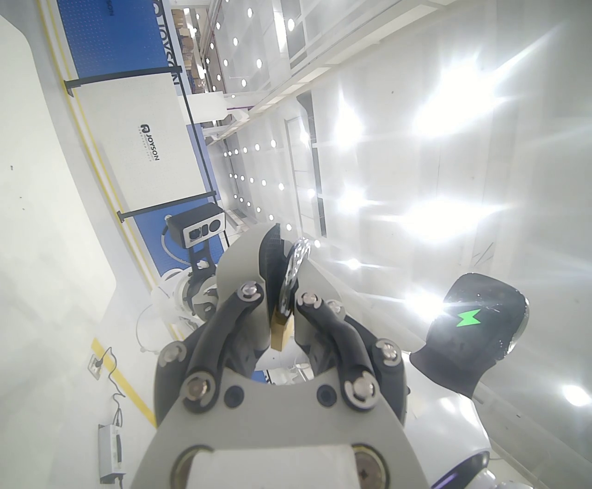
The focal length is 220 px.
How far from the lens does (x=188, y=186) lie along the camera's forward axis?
9.142 feet

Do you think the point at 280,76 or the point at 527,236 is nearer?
the point at 527,236

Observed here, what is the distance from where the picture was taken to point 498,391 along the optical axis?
147.18 inches

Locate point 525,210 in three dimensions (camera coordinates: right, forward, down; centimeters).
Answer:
(317.7, 272.6, -45.0)

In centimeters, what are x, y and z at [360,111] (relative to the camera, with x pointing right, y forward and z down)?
(134.4, 396.2, -241.8)

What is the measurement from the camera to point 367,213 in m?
4.654

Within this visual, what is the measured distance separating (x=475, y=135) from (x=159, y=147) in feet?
13.285

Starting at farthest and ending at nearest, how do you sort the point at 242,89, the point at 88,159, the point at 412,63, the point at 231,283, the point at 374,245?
1. the point at 242,89
2. the point at 374,245
3. the point at 412,63
4. the point at 88,159
5. the point at 231,283

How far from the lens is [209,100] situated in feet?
17.514

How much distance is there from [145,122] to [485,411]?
24.548 feet

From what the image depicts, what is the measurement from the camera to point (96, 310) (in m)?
0.454

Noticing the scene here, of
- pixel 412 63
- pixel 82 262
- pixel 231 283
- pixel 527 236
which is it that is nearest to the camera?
pixel 231 283

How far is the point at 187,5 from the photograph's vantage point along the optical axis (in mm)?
4739

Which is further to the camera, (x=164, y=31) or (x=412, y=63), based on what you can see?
(x=412, y=63)

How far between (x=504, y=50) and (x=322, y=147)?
3.263 metres

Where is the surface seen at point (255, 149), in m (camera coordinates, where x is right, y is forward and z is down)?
(-1.058, 7.200, -3.094)

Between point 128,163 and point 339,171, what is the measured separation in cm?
386.1

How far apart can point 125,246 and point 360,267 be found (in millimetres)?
4681

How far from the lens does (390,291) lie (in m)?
4.897

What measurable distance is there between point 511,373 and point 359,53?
6131 mm

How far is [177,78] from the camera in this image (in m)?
2.465

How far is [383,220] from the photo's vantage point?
4.420 m

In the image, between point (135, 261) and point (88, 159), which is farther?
point (135, 261)
